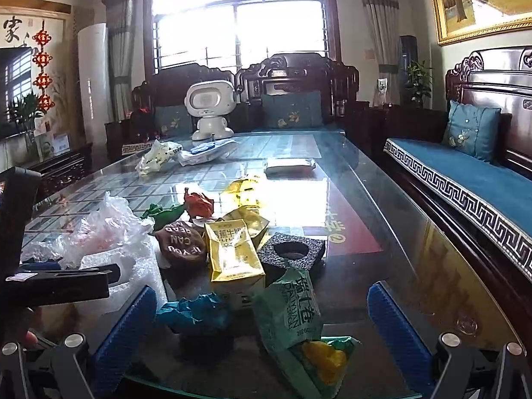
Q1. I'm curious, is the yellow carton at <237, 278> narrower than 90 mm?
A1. Yes.

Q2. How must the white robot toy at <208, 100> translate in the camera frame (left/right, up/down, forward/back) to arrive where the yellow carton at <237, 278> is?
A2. Right: 232 mm, down: 591 mm, back: 962 mm.

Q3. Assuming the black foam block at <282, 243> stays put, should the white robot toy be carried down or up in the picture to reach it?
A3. Down.

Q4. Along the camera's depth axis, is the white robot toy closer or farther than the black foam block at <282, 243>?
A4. Farther.

